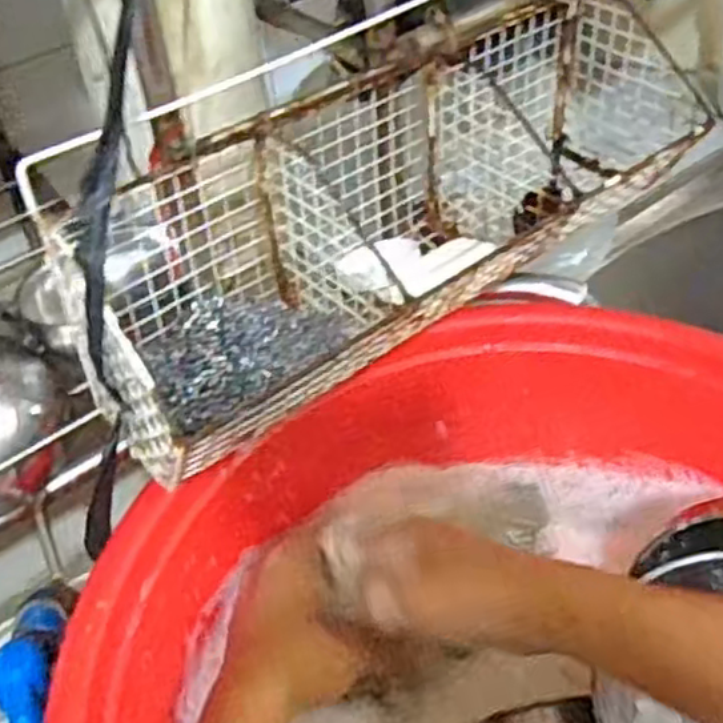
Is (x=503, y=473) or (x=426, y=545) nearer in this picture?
(x=426, y=545)

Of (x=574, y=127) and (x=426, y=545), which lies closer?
(x=426, y=545)

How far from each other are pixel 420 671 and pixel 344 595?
6.3cm

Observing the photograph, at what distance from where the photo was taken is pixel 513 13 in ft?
1.718

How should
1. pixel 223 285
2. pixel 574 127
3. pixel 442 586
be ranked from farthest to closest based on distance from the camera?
pixel 574 127, pixel 223 285, pixel 442 586

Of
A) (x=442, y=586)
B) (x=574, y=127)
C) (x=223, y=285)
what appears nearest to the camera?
(x=442, y=586)

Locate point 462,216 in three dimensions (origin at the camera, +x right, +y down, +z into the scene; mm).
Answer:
(64, -94, 567)

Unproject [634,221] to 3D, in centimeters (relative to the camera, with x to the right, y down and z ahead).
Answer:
(27.4, -14.3, 89.9)

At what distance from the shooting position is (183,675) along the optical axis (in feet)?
1.620

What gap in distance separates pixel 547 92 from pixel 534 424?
0.223 meters

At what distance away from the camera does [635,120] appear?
561mm

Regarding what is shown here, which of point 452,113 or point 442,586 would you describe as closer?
point 442,586

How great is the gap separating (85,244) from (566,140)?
376 mm

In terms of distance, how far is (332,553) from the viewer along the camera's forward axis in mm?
508

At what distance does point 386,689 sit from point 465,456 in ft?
0.542

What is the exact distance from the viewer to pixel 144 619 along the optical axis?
1.518 feet

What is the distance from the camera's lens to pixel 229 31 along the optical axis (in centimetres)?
52.6

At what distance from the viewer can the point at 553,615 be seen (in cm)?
42.5

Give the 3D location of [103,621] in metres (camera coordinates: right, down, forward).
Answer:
(-0.123, 0.121, 0.440)

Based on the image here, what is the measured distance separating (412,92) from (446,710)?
0.337m

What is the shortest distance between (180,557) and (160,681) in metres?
0.060

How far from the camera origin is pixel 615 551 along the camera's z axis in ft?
1.871

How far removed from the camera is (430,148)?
0.540m
